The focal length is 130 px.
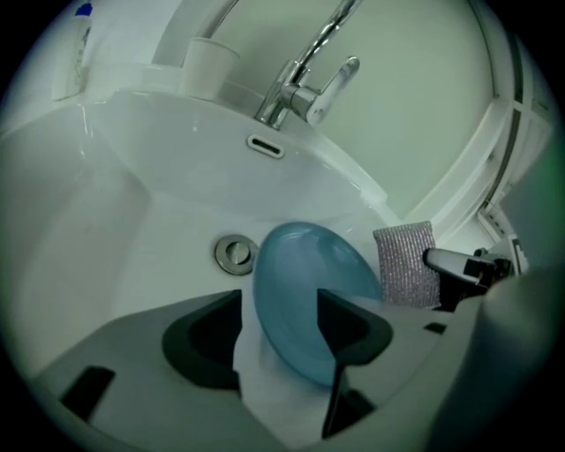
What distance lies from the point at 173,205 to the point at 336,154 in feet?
1.147

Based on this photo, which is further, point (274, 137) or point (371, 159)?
point (371, 159)

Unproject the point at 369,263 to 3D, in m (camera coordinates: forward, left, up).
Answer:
(0.262, -0.198, -0.086)

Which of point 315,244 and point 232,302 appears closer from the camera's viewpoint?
point 232,302

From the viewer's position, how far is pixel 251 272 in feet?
0.578

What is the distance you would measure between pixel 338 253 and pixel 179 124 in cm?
32.3

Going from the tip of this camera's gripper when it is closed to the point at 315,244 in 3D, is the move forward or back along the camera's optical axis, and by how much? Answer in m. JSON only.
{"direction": "forward", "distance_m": 0.132}

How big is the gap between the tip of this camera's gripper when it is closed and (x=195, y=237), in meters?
0.137

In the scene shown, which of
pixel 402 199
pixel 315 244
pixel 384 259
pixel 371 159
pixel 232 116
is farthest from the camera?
pixel 402 199

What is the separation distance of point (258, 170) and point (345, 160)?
251mm

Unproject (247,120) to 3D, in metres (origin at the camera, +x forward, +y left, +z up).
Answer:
(0.140, 0.042, 0.132)

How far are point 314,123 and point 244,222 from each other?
0.181 m

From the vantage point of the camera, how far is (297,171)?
202mm

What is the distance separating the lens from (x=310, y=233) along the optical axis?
248 mm

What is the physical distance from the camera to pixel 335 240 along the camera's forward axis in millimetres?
258

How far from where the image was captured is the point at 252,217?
22.2 cm

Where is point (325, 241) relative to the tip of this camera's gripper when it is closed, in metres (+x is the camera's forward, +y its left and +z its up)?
(0.142, -0.078, 0.022)

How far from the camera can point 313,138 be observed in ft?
0.833

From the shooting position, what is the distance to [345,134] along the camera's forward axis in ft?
1.250

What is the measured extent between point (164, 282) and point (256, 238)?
0.459 feet

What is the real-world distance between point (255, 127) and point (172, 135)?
4.14 inches

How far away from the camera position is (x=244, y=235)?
0.206 m

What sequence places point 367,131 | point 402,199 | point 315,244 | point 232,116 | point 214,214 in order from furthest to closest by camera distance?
1. point 402,199
2. point 367,131
3. point 315,244
4. point 214,214
5. point 232,116

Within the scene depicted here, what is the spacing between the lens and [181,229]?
152 millimetres

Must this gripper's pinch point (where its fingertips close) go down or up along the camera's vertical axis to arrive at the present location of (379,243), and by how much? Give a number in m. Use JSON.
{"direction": "up", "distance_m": 0.028}

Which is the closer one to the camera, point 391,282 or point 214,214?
point 391,282

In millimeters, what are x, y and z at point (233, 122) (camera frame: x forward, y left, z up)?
(135, 59, 127)
